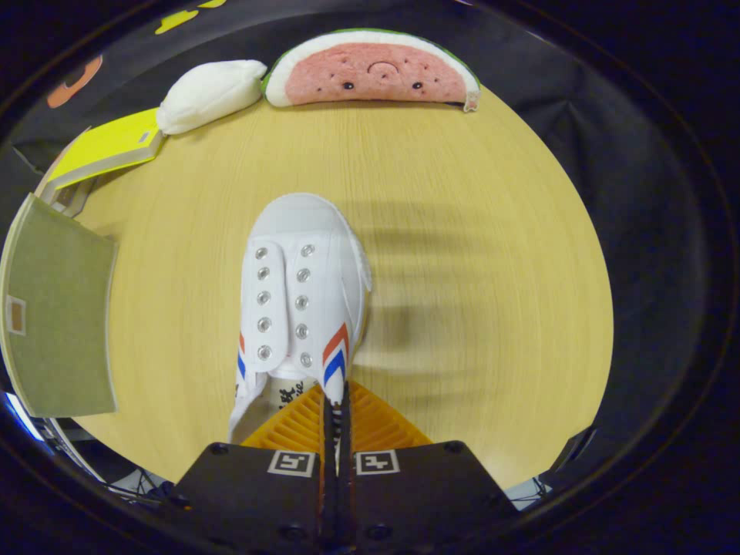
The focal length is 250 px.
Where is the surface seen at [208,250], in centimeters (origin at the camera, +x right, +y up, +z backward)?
(-15.6, 3.2, -20.4)

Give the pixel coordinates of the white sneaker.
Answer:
(301, 285)

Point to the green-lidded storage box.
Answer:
[58, 324]

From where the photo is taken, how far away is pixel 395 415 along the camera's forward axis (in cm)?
10.0

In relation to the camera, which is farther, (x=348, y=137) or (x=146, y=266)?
(x=348, y=137)

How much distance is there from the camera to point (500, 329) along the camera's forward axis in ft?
0.665

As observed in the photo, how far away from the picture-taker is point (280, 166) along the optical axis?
24.2 centimetres

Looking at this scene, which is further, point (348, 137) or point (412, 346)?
point (348, 137)

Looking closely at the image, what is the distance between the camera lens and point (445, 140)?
273mm

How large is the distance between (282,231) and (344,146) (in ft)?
0.598

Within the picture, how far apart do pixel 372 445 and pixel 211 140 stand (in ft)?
1.370

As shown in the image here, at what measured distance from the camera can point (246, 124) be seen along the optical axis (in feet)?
0.860

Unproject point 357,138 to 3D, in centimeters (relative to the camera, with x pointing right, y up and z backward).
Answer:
(-1.0, 19.9, -26.3)

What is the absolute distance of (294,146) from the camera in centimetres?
25.3

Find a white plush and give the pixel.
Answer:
(208, 92)

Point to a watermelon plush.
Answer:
(371,73)

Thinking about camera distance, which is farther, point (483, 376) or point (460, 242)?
point (460, 242)

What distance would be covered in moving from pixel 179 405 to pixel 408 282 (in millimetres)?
257

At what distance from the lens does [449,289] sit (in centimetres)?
20.9

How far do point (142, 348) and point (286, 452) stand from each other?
230mm

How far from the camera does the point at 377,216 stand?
22.7 cm

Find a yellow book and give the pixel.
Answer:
(108, 146)
